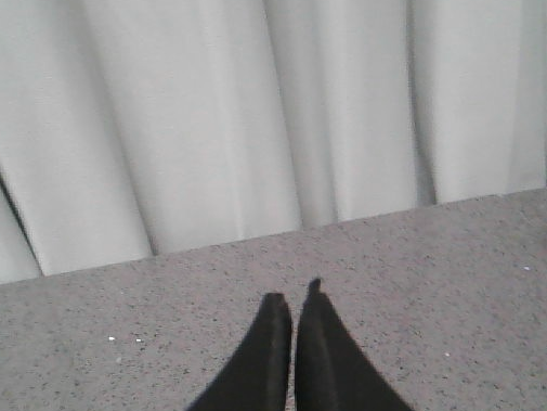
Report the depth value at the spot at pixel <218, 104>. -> About 47 cm.
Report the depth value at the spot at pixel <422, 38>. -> About 51 cm.
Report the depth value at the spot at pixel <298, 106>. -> About 53 cm.
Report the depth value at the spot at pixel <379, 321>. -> About 44 cm.
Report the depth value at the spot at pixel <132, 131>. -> About 52 cm.
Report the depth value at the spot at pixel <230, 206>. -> About 55 cm.
